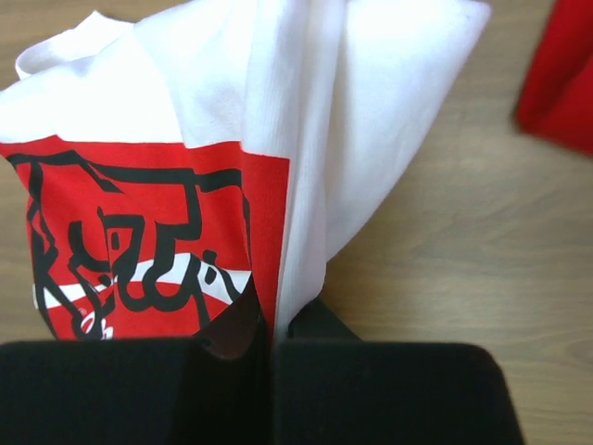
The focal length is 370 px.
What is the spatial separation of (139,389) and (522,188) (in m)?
0.205

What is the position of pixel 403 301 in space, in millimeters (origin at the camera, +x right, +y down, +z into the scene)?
(62, 46, 214)

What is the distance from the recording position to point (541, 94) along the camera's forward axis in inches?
6.71

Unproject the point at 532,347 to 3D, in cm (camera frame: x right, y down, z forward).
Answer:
(13.1, 6.9, 20.2)

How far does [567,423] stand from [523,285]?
0.087 metres

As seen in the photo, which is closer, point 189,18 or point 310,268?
point 310,268

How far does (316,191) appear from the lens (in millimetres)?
103

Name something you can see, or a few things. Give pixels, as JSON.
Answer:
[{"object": "cloth", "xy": [232, 167]}]

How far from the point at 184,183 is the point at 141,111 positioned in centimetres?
4.9

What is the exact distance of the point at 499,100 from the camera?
181 mm

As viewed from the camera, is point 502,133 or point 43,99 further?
point 43,99

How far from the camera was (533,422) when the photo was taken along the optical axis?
21.1 cm

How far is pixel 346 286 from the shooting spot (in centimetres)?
22.0

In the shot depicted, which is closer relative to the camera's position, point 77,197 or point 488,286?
point 488,286

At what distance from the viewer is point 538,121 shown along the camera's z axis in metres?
0.171

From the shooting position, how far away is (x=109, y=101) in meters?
0.212

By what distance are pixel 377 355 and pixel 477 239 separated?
0.615 feet

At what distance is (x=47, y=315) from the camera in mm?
251
